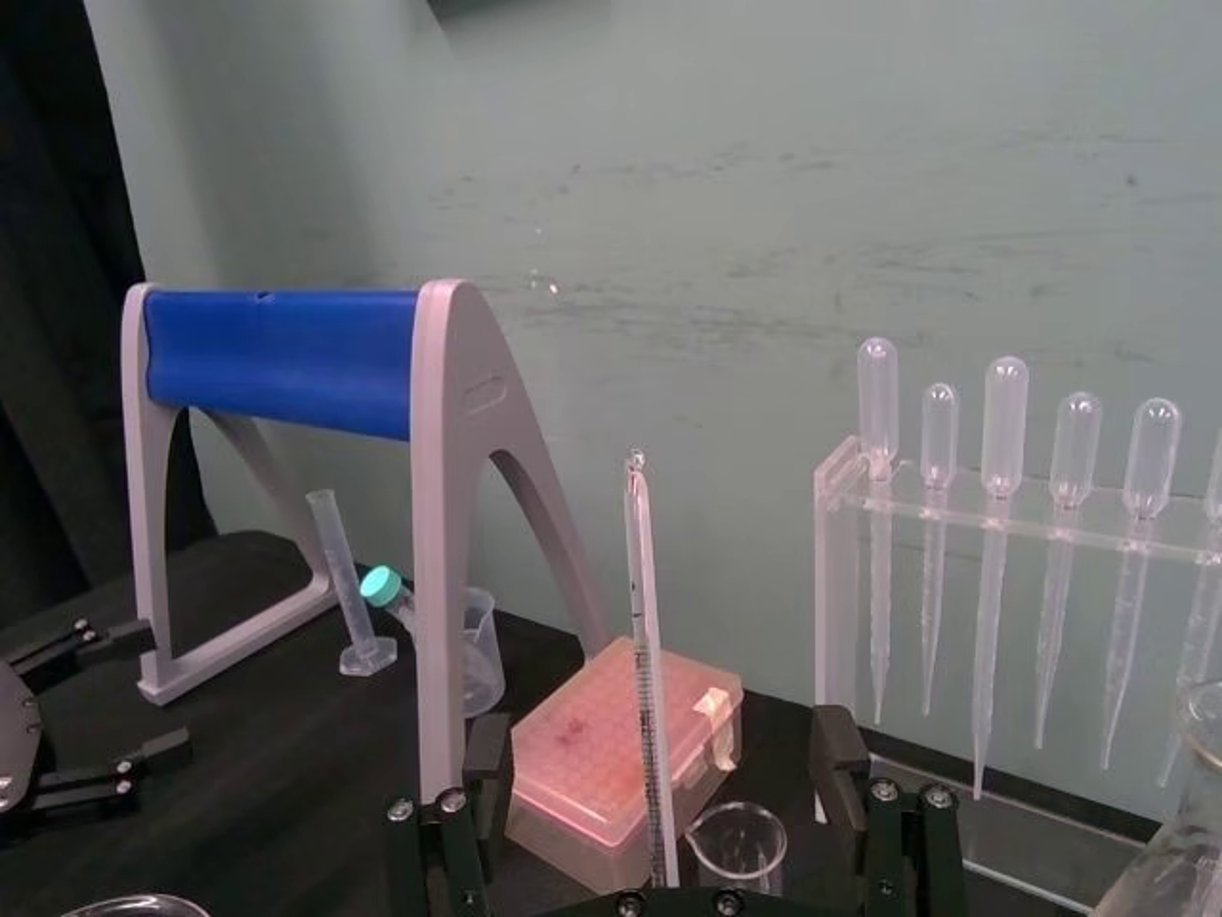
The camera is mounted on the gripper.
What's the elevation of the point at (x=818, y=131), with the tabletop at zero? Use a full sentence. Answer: Relative to the tabletop, the height of the point at (x=818, y=131) is 12.5 inches.
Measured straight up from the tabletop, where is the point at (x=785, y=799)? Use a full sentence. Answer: Relative to the tabletop, the height of the point at (x=785, y=799) is 0.0 inches.
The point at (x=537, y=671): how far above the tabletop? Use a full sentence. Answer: Relative to the tabletop, the height of the point at (x=537, y=671) is 0.0 inches.
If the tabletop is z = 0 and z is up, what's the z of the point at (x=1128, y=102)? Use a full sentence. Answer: Measured up from the tabletop, the point at (x=1128, y=102) is at 12.3 inches.
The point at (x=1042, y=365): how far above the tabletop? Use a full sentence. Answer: The point at (x=1042, y=365) is 5.7 inches above the tabletop.
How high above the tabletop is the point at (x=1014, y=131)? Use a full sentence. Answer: The point at (x=1014, y=131) is 12.0 inches above the tabletop.
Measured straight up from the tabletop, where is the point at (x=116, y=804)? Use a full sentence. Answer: Measured up from the tabletop, the point at (x=116, y=804) is at 3.5 inches.
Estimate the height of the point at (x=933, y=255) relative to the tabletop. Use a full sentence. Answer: Relative to the tabletop, the height of the point at (x=933, y=255) is 8.8 inches.
